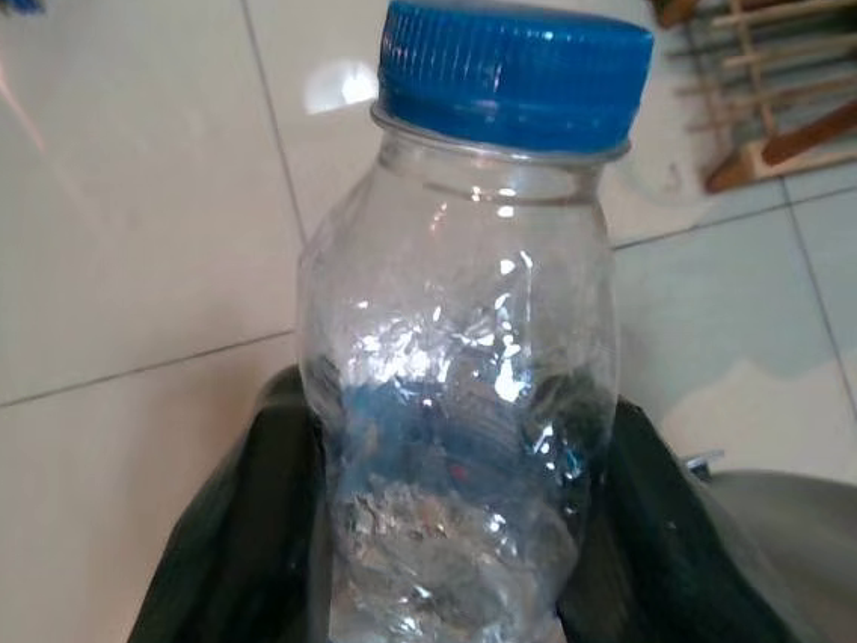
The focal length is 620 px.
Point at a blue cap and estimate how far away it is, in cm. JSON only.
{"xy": [518, 53], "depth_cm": 6.1}
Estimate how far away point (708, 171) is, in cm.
70.3
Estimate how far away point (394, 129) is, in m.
0.070
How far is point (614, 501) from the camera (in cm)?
6.8
